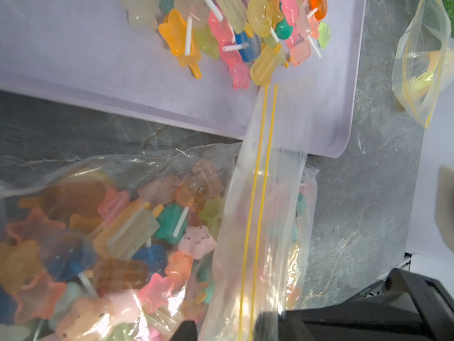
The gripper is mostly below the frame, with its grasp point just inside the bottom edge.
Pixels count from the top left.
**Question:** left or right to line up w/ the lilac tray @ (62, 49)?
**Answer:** left

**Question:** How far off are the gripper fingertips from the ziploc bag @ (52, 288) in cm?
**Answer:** 8.2 cm

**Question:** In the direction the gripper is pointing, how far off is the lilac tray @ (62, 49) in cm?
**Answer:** 6.4 cm

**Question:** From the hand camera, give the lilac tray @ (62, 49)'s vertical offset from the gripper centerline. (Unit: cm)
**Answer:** up by 9.8 cm

